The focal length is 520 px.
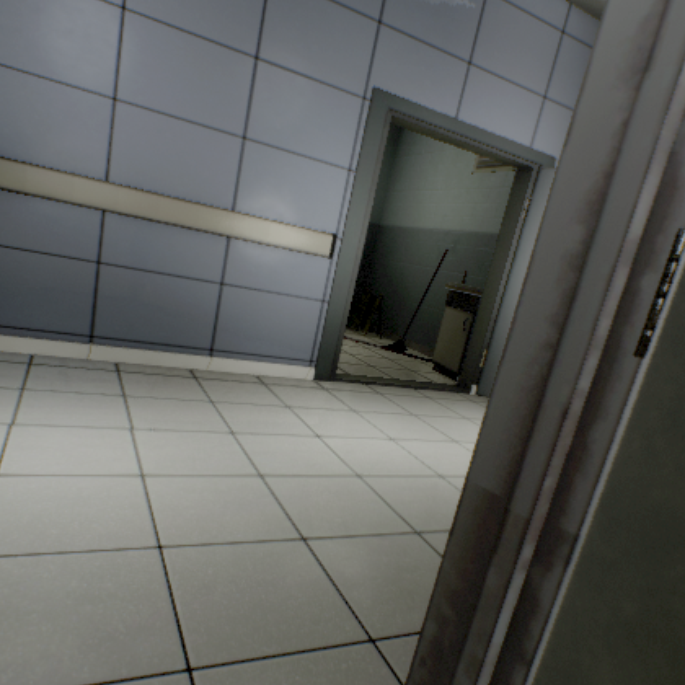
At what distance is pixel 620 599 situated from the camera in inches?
27.8

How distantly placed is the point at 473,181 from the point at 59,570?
20.6 ft

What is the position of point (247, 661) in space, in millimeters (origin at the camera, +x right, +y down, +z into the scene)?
(-234, 781, 1204)

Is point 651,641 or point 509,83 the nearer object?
point 651,641

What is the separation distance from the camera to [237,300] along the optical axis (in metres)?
3.82

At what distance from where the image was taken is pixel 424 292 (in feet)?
22.5

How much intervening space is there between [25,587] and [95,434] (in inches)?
42.6

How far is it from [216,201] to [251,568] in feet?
8.81

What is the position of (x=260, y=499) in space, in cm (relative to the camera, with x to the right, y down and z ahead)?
(-33, 64, 203)

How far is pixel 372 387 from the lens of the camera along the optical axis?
443 centimetres

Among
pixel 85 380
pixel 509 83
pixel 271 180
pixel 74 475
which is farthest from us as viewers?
pixel 509 83

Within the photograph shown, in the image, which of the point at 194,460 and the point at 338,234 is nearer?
the point at 194,460

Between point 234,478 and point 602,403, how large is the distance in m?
1.70

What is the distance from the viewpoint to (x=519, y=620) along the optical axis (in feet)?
2.76

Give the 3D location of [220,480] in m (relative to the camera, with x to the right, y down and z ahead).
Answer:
(-0.51, 0.58, 2.12)

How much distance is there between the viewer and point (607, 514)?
29.7 inches

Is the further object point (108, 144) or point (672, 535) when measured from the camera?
point (108, 144)

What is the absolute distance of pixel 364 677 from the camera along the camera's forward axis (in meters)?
1.24

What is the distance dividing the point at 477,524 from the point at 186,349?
3.12 meters

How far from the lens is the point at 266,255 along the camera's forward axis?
3.85 m

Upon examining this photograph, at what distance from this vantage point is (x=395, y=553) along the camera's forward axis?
6.08 ft

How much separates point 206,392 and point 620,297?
283 centimetres

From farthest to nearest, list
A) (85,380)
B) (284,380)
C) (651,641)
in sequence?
1. (284,380)
2. (85,380)
3. (651,641)
